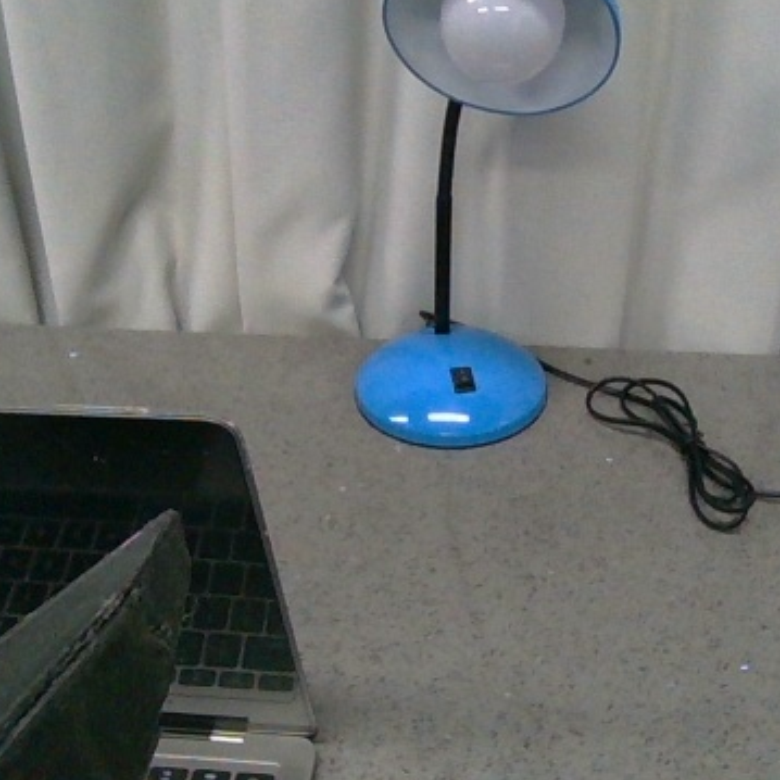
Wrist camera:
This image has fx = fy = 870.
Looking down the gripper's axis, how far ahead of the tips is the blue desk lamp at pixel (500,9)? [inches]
About 13.5 inches
